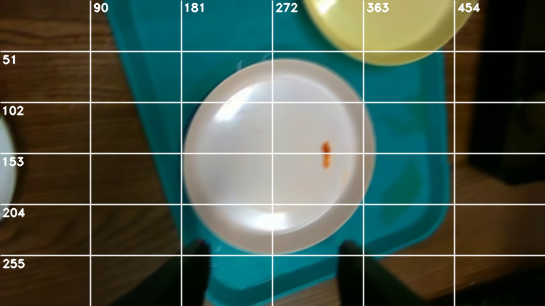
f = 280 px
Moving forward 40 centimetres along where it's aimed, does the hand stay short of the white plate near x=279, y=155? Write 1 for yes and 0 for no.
0
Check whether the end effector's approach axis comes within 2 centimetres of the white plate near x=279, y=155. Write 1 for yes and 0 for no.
0
